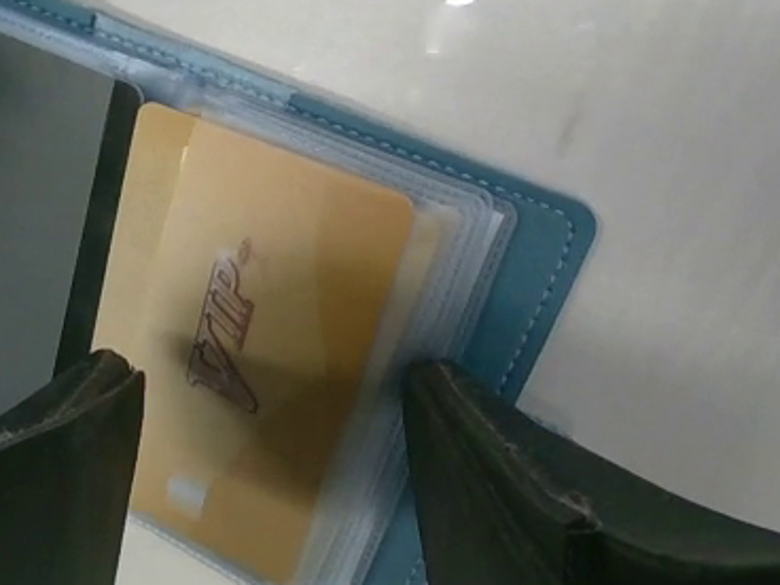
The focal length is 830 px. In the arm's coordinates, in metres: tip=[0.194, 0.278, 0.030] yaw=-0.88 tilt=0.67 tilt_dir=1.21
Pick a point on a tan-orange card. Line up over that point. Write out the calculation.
Tan-orange card: at (255, 253)
Spot straight below the gripper: (292, 362)
Offset right in the image ≈ -0.006 m
Offset up in the image ≈ 0.021 m
Image right, in the arm's axes = (cos(yaw), sin(yaw)) = (cos(-0.88), sin(-0.88)) = (0.637, -0.771)
Image up, in the arm's axes = (-sin(yaw), cos(yaw)) = (0.771, 0.637)
Move = offset right · image right + offset up · image up = -0.006 · (0.637, -0.771) + 0.021 · (0.771, 0.637) = (0.012, 0.018) m
New position = tip + move = (0.194, 0.278) + (0.012, 0.018) = (0.206, 0.296) m
Length of the move = √(0.012² + 0.018²) = 0.022 m
Already lined up (within 0.02 m)? 0.022 ≥ 0.02, so no
